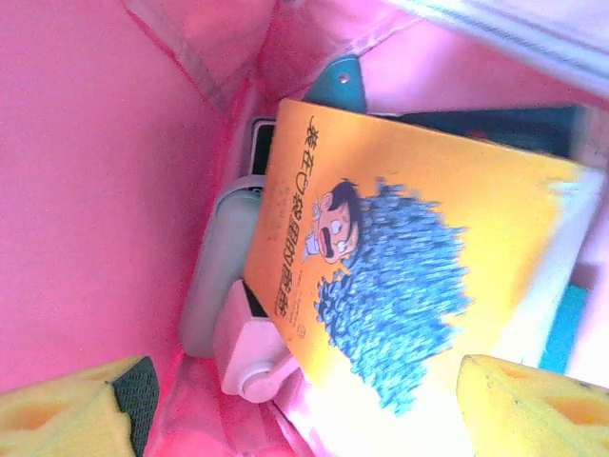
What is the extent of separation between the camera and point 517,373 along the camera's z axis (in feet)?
0.257

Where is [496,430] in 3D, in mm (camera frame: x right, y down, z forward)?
(39, 42, 76)

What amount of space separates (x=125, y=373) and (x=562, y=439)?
0.082m

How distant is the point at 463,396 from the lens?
0.091 m

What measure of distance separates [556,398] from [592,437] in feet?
0.040

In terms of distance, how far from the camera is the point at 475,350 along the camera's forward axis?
0.397 ft

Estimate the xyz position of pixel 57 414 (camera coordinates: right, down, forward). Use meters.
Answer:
(-0.044, 0.033, 0.065)

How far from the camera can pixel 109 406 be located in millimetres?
73

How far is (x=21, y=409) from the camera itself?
0.069 metres

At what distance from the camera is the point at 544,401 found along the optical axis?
67 millimetres

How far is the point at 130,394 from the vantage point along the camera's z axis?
8.1 cm

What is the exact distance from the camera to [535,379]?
2.95 inches

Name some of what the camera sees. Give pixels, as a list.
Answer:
- pencil case (211,276)
- yellow book (409,276)

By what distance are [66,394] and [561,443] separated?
0.087 m
